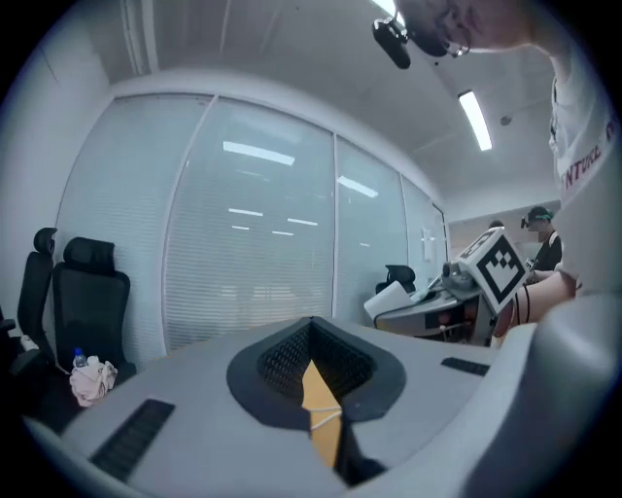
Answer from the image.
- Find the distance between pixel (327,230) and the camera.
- approx. 1.041 m
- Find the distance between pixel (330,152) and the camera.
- approx. 1.141 m
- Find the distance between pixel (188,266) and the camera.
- approx. 0.644 m
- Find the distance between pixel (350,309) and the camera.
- approx. 1.061 m
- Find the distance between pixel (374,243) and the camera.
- approx. 1.256 m
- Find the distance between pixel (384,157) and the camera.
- approx. 1.556 m
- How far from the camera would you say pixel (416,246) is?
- approx. 1.648 m
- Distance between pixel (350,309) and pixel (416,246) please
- approx. 1.304 m
